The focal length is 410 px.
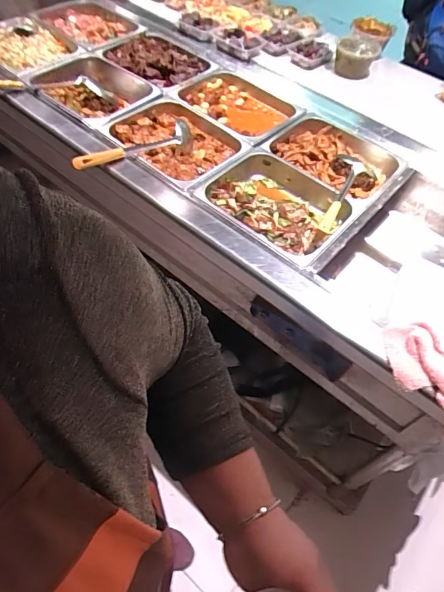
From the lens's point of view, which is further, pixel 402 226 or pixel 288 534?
pixel 402 226

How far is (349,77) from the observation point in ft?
4.199

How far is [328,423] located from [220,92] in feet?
3.206

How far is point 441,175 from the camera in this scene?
3.633 feet

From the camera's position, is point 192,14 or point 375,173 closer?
point 375,173

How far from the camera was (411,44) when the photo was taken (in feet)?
4.823

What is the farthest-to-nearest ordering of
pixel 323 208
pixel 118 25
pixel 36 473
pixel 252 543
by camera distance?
pixel 118 25
pixel 323 208
pixel 252 543
pixel 36 473

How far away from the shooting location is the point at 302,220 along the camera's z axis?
95.5 centimetres

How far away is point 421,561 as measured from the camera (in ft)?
4.017

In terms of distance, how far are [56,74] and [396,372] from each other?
1.149m

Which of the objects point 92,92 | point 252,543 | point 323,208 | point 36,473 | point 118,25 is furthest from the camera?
point 118,25

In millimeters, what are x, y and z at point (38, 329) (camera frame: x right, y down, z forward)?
(-80, 15, 179)

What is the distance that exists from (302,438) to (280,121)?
90.0 centimetres

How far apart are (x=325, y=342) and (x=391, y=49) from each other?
1198mm

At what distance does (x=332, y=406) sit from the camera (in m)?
1.145

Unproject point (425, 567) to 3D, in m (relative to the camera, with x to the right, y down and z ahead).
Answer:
(0.607, 0.811, 1.216)

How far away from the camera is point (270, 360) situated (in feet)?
4.127

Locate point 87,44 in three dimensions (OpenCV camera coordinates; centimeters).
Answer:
(-40.7, -76.1, 123.2)

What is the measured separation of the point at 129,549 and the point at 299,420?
1.020 meters

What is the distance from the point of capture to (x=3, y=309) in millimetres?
170

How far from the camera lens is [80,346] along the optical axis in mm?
196

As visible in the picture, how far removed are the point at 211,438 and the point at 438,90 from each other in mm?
1324

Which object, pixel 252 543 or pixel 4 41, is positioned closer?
pixel 252 543
